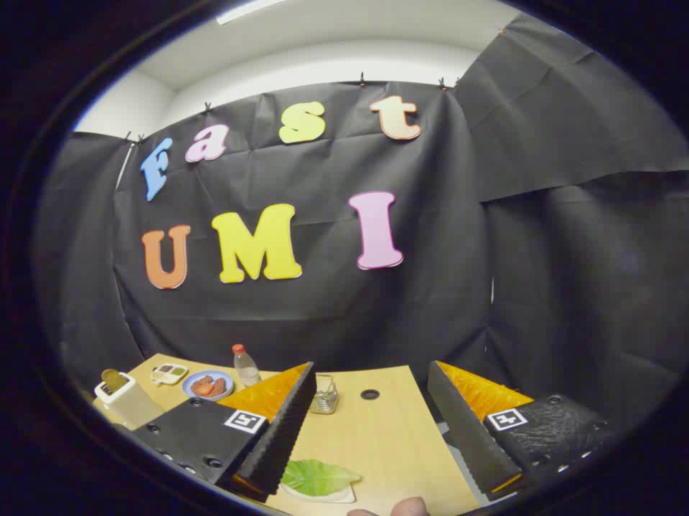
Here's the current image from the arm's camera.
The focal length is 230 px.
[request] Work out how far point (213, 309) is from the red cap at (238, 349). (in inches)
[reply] 16.3 inches
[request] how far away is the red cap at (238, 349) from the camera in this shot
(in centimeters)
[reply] 50.6 centimeters
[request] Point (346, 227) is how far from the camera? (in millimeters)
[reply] 799 millimeters
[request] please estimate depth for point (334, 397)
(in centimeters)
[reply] 49.3 centimeters
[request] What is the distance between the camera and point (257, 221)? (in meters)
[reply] 0.815 meters
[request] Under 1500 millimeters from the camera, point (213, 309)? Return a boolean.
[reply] True
